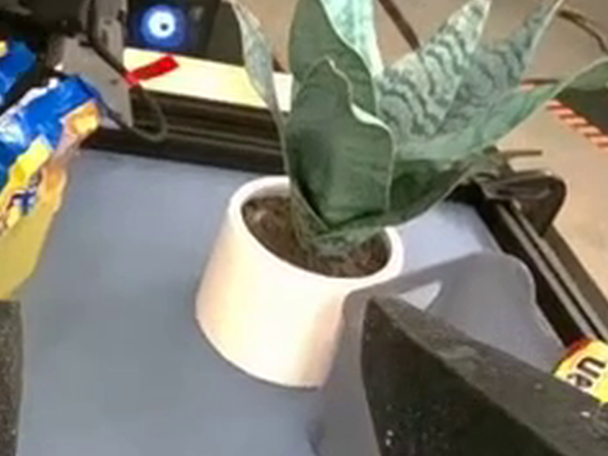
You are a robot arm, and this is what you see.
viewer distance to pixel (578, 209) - 278 cm
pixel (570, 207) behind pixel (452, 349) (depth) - 269 cm
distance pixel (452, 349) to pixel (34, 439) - 33 cm
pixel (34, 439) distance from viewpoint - 38 cm
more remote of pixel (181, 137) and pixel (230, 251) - pixel (181, 137)
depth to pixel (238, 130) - 66 cm
